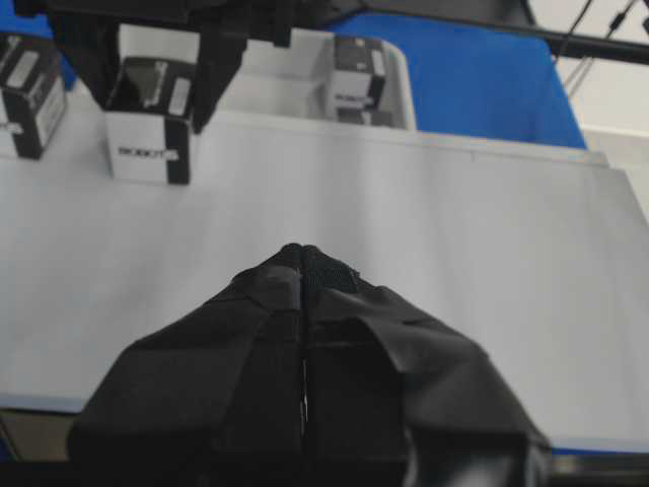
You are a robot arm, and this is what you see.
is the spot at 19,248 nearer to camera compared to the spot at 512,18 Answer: Yes
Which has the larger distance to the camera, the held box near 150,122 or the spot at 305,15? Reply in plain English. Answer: The spot at 305,15.
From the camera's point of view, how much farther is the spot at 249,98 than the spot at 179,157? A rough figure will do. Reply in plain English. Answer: Around 216 mm, I think.
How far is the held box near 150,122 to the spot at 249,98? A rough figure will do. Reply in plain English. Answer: 252 mm
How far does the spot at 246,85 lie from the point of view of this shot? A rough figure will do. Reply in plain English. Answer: I'd estimate 639 mm.
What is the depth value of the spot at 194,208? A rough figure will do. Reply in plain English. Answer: The camera is 416 mm from the spot at 194,208.
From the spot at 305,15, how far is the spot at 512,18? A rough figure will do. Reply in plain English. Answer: Roughly 278 mm.
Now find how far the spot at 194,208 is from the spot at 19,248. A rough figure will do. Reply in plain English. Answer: It's about 106 mm.
